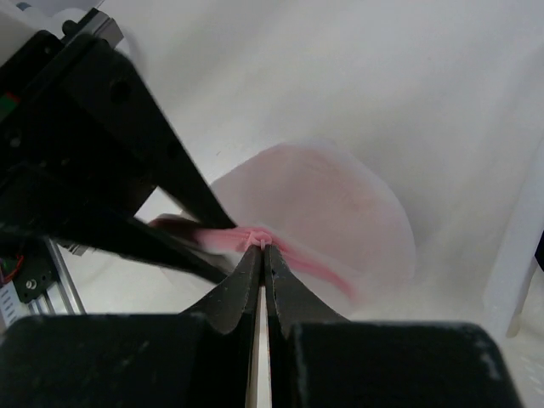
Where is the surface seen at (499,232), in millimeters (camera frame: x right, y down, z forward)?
(198, 22, 287)

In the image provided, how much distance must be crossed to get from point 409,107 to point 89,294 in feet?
1.480

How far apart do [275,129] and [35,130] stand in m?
0.291

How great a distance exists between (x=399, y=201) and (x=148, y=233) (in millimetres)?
252

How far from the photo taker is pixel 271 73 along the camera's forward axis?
392 millimetres

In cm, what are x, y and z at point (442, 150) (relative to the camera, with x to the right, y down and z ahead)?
(16.2, -5.3, 31.3)

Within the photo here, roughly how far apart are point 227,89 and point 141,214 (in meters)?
0.192

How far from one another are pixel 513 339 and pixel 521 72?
235 mm

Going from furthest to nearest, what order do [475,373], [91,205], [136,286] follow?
[136,286] > [91,205] > [475,373]

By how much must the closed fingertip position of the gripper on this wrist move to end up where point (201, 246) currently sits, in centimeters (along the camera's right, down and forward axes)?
(-3.0, -0.1, 1.1)

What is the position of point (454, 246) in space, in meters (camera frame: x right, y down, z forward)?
(0.164, 0.035, 0.298)

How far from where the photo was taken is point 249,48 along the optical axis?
16.07 inches

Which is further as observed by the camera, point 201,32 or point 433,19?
point 201,32

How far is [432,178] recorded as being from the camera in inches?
12.32

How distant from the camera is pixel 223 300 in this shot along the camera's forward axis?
0.086 m

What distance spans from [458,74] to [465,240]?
0.160 meters

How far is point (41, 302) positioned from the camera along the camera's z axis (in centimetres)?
46.5

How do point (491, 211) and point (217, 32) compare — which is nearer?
point (491, 211)

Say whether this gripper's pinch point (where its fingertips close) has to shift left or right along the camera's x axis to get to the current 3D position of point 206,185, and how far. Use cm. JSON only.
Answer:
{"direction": "left", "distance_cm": 2.6}

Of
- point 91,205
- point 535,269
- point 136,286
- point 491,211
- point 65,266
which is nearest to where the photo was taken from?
point 91,205

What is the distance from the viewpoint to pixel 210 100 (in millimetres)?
417

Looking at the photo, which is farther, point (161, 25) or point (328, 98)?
point (161, 25)

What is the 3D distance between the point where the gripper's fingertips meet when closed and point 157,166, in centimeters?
5.8

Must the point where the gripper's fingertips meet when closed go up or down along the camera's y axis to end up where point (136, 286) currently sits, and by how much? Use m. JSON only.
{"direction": "down", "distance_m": 0.080}

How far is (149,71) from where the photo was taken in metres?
0.462

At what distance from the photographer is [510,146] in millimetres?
294

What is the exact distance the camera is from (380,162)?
33.2cm
